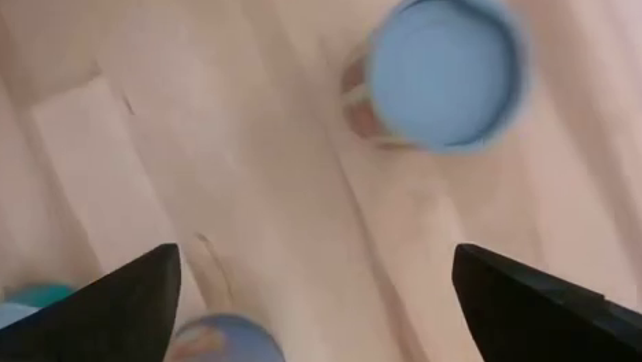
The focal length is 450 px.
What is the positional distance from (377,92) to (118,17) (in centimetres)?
13.4

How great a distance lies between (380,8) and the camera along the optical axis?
9.00 inches

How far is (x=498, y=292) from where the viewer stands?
92 millimetres

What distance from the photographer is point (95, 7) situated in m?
0.209

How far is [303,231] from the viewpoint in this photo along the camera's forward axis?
0.756 feet

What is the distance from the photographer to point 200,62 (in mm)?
218

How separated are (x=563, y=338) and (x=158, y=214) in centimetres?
18.9

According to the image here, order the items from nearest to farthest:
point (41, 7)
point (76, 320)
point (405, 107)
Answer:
point (76, 320)
point (405, 107)
point (41, 7)

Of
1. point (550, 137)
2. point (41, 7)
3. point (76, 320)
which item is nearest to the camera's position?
point (76, 320)

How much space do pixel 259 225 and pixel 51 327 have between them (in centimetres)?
16.5

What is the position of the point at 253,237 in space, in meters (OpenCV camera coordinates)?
(-0.035, 0.029, 0.227)

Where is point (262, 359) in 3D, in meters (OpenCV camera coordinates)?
(-0.026, 0.079, 0.193)

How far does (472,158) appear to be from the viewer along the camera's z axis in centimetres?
24.0

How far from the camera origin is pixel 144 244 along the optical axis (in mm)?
219

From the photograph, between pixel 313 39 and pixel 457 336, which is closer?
pixel 313 39

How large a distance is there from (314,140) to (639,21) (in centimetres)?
18.2

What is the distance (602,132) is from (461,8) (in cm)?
12.4

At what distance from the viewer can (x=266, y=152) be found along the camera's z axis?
0.738ft

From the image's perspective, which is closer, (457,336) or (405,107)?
(405,107)

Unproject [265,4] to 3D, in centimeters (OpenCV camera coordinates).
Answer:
(-2.8, -8.8, 22.0)

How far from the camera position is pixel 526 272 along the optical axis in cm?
9.1

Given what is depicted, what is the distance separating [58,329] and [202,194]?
0.535ft

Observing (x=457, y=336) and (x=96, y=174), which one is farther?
(x=457, y=336)
